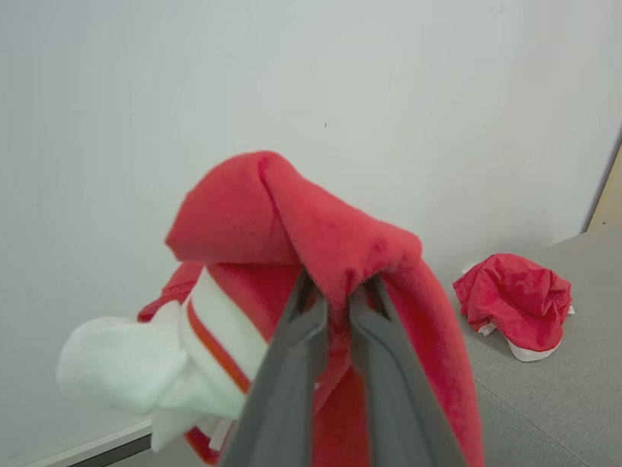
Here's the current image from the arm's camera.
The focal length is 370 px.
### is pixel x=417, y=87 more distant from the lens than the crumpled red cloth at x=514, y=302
yes

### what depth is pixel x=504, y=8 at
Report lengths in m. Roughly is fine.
0.77 m

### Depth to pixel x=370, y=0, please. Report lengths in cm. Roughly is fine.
60 cm

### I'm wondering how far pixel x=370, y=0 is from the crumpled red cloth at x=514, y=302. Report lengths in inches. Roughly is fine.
21 in

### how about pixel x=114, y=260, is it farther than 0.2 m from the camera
yes

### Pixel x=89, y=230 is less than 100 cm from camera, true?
yes

